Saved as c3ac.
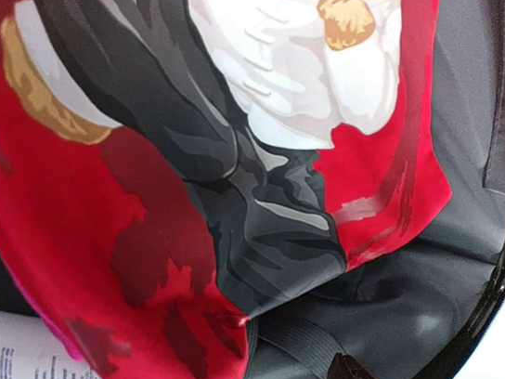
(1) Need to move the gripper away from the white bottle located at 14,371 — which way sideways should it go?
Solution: right
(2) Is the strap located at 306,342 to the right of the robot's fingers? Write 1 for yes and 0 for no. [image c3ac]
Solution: 1
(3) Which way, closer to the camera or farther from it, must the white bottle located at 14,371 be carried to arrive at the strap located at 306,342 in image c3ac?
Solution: farther
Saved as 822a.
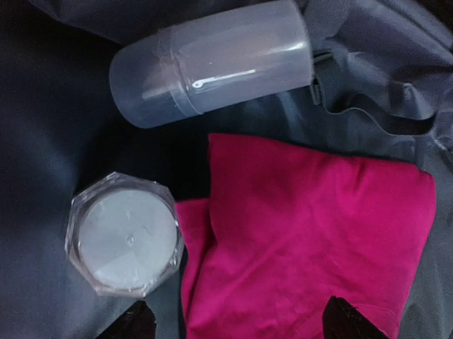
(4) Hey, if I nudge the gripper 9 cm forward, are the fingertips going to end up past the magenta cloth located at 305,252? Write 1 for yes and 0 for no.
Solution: 1
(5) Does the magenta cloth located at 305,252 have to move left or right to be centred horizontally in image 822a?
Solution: left
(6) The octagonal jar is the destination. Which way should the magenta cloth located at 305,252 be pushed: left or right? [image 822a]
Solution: left
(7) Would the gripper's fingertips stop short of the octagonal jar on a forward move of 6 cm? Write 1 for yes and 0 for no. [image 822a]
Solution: 0
